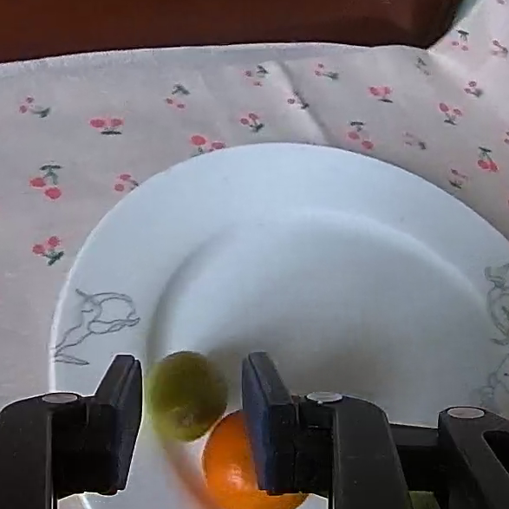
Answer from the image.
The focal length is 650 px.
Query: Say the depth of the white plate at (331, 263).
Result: 247 mm
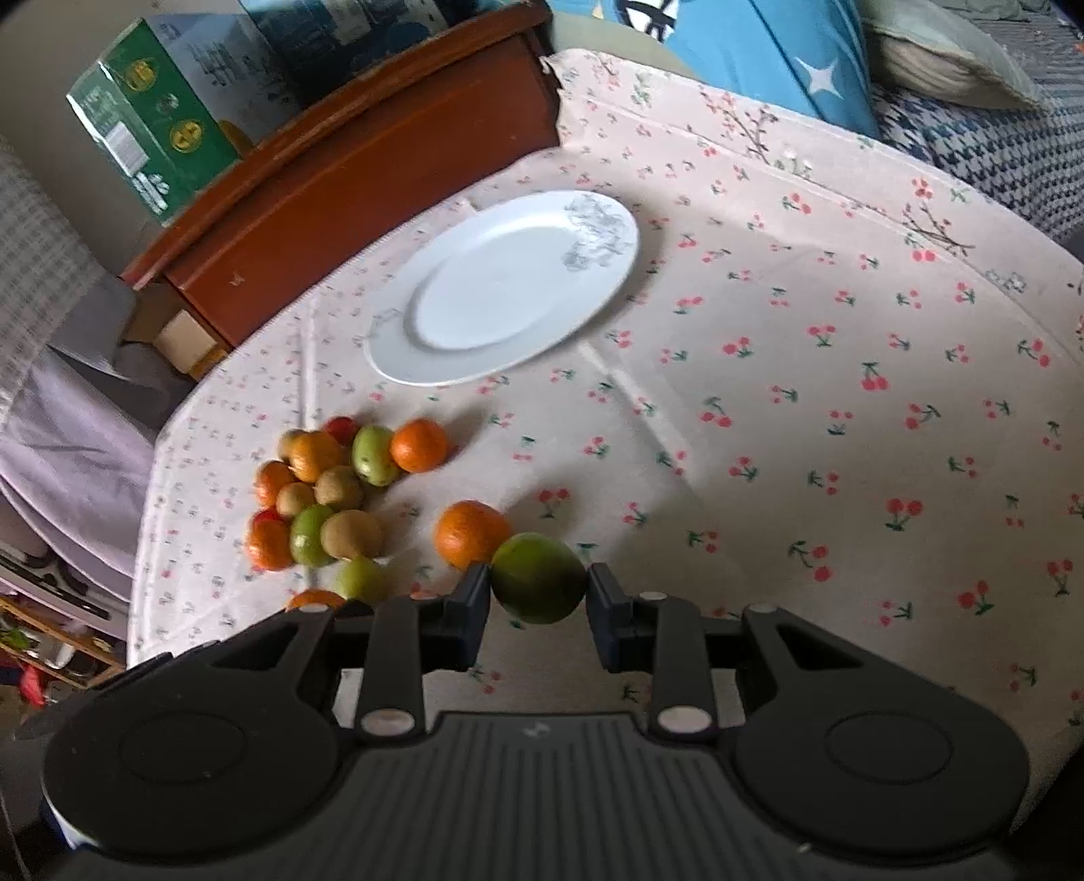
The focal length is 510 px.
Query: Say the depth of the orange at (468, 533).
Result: 194 mm
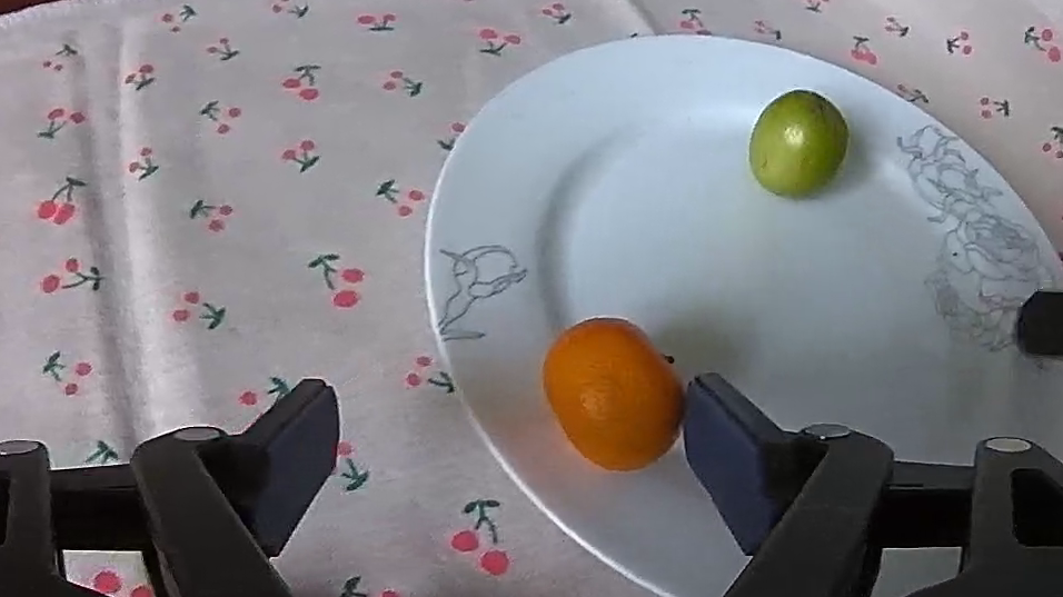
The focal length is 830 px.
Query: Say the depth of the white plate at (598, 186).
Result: 242 mm
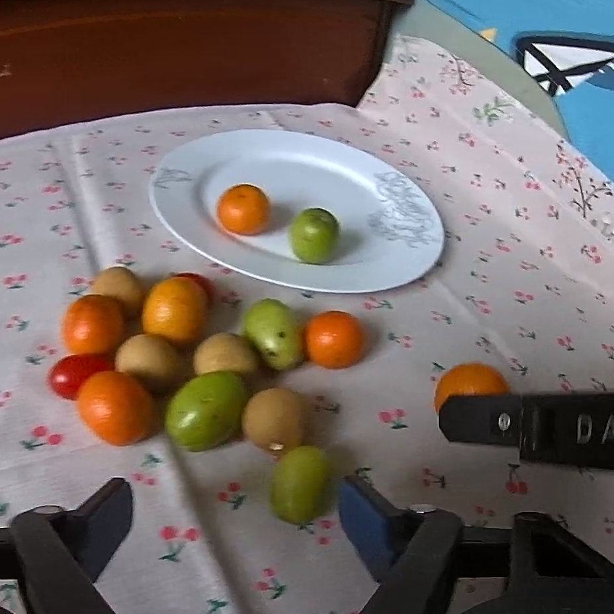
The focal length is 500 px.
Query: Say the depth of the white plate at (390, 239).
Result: 314 mm
